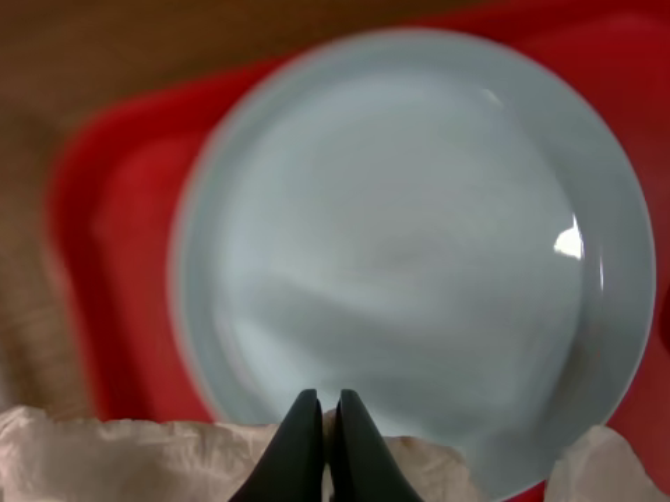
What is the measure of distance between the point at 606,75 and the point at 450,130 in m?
0.08

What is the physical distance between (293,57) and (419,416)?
0.527 ft

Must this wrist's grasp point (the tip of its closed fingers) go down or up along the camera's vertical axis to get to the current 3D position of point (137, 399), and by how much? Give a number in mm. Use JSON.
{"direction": "down", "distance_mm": 28}

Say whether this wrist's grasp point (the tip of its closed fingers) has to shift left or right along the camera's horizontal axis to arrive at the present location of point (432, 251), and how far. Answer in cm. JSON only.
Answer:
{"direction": "right", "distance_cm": 4.3}

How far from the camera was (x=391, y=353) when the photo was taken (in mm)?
194

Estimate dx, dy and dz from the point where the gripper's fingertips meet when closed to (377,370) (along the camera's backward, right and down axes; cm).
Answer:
(-9.9, 2.0, 1.7)

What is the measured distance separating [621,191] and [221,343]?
17.6 cm

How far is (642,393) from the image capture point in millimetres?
200

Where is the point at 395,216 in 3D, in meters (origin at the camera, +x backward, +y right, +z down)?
(-0.194, 0.026, -0.015)

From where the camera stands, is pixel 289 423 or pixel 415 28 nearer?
pixel 289 423

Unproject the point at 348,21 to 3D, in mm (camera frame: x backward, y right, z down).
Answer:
(-197, 6, -100)

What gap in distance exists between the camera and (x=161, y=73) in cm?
19.4

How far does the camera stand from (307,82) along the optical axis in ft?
0.58

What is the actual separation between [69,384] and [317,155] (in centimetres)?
14.4

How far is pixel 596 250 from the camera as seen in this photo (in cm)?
19.1

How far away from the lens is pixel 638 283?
0.597ft

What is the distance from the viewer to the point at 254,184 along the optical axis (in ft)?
0.62

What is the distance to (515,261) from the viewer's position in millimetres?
196

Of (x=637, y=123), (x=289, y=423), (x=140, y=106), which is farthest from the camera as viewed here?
(x=637, y=123)

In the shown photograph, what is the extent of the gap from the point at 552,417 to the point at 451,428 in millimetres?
43

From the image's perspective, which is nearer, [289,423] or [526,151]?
[289,423]

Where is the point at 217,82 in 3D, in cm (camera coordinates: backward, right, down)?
(-18.2, -4.8, -6.8)

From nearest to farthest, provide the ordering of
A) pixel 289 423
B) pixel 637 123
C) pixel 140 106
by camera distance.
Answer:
pixel 289 423
pixel 140 106
pixel 637 123

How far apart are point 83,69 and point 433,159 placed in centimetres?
15.5

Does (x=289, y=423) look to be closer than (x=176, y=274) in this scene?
Yes

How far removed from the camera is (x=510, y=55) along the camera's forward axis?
0.583 ft

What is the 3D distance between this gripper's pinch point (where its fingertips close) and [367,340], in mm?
100
